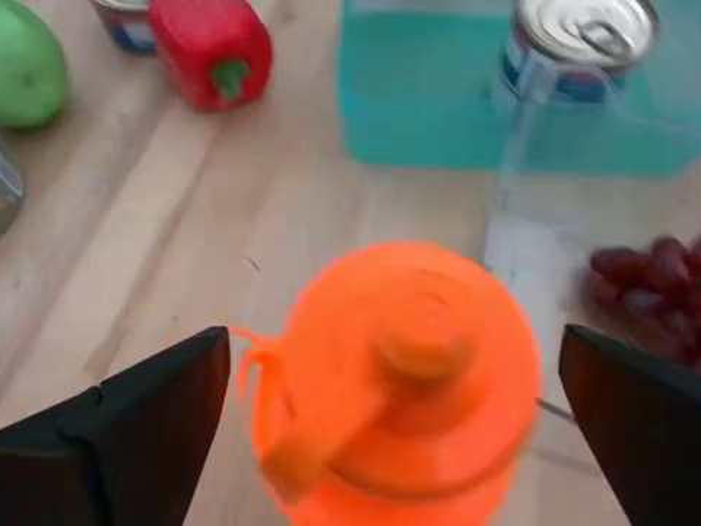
What's the length of the vector from the spot at (228, 322) to the spot at (424, 29) in centimetres? 29.3
I'm trying to tell which is farther from the camera, the spot at (228, 322) or the spot at (408, 452). spot at (228, 322)
Please verify whether the lens is less than 4 centimeters from the spot at (377, 479). Return a boolean. false
Can you tell how far the spot at (440, 24) is from the camera in centimetres? 40.0
What distance separates the spot at (649, 40) from the spot at (602, 262) in centimetres? 13.7
At what distance from the camera does the spot at (424, 29) appear in centimetres? 39.7
